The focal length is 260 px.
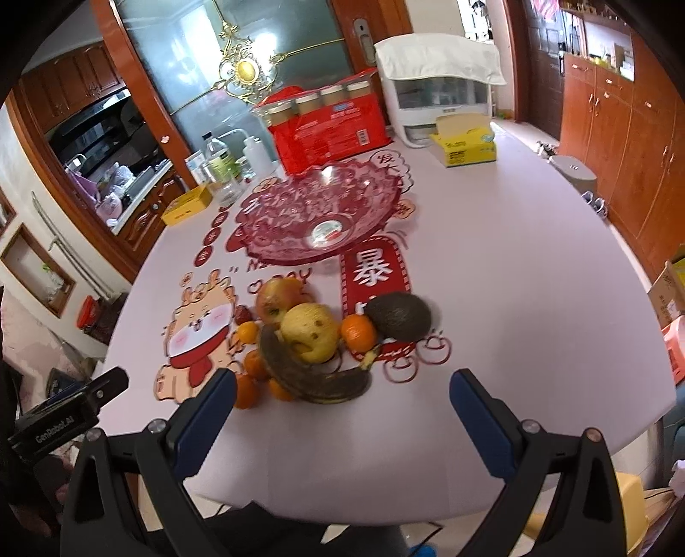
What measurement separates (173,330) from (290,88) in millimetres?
614

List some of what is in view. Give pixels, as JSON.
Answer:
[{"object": "pink glass bowl", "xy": [317, 214]}]

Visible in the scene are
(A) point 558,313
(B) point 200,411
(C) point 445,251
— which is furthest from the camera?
(C) point 445,251

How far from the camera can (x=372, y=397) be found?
277 millimetres

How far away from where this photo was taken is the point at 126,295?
1.23 m

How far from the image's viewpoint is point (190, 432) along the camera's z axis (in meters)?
0.07

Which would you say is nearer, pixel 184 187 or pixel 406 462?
pixel 406 462

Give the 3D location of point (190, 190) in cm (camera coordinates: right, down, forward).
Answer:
(-52.1, -35.6, 73.3)

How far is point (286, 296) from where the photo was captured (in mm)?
320

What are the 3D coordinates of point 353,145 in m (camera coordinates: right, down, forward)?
(0.026, -0.381, 0.592)

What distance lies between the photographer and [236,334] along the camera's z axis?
378 mm

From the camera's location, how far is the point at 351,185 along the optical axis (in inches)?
18.59

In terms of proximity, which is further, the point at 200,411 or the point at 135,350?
the point at 135,350

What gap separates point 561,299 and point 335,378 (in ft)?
1.05

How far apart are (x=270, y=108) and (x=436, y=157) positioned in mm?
412

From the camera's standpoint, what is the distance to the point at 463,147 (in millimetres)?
447

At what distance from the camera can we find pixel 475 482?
19.1cm

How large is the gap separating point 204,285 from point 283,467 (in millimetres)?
375
